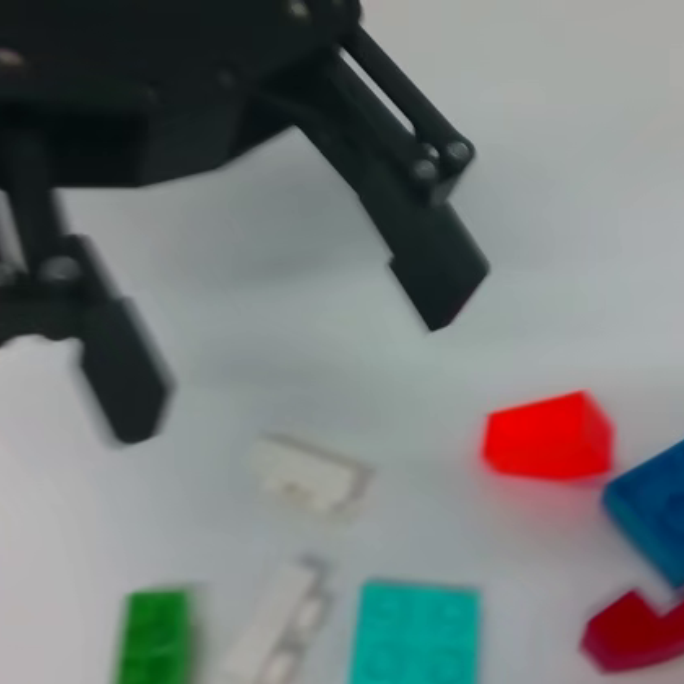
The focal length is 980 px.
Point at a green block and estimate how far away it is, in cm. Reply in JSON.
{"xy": [155, 652], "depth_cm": 24.8}
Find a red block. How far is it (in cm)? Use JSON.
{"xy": [554, 438], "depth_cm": 27.6}
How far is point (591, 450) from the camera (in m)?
0.276
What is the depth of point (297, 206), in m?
0.363
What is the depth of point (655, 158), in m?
0.370
